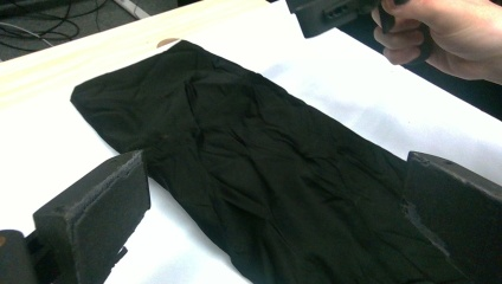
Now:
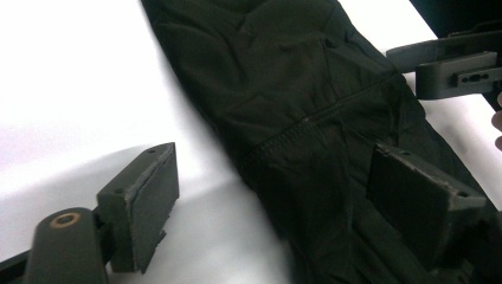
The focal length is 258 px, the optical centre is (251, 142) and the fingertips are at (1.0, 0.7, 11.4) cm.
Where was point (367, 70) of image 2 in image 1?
[225, 84]
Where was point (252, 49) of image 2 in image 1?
[145, 105]
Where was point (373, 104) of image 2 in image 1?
[238, 102]
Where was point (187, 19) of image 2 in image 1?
[100, 108]
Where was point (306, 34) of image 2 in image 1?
[181, 79]
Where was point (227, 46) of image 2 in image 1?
[127, 112]
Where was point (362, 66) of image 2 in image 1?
[221, 83]
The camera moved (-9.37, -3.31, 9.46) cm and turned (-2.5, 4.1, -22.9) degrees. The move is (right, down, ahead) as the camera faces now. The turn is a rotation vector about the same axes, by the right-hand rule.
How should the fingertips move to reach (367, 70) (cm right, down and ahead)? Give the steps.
Same point in image 1: (225, 84)
Lens distortion: small
Corrected for the turn = (225, 84) rotated by (2.5, -4.1, 22.9) degrees = (234, 63)
Disparity in x = 234 − 367 = -133 px
Pixels from centre = 234 − 251 = -17 px
Depth = (focal length × move right − pixels from centre × move ahead) ÷ disparity = (258 × (-9.37) − (-17) × 9.46) ÷ (-133) = (-2417.46 − (-160.82)) ÷ (-133) = -2256.64 ÷ (-133) = 17.0 cm
Right of the camera = (x − centre x) × depth ÷ focal length = (367 − 251) × 17.0 ÷ 258 = 7.6 cm
Down from the camera = (y − centre y) × depth ÷ focal length = (70 − 142) × 17.0 ÷ 258 = -4.7 cm
From the fingertips = (right, down, depth) − fingertips = (7.6, -4.7, 17.0) − (1.0, 0.7, 11.4) = (6.6, -5.4, 5.6) cm
Between the fingers? no
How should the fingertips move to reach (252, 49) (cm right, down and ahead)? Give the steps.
Same point in image 1: (145, 105)
Lens distortion: small
Corrected for the turn = (145, 105) rotated by (2.5, -4.1, 22.9) degrees = (148, 49)
Disparity in x = 148 − 252 = -104 px
Pixels from centre = 148 − 251 = -103 px
Depth = (focal length × move right − pixels from centre × move ahead) ÷ disparity = (258 × (-9.37) − (-103) × 9.46) ÷ (-104) = (-2417.46 − (-974.38)) ÷ (-104) = -1443.08 ÷ (-104) = 13.9 cm
Right of the camera = (x − centre x) × depth ÷ focal length = (252 − 251) × 13.9 ÷ 258 = 0.1 cm
Down from the camera = (y − centre y) × depth ÷ focal length = (49 − 142) × 13.9 ÷ 258 = -5.0 cm
From the fingertips = (right, down, depth) − fingertips = (0.1, -5.0, 13.9) − (1.0, 0.7, 11.4) = (-0.9, -5.7, 2.5) cm
Between the fingers? no
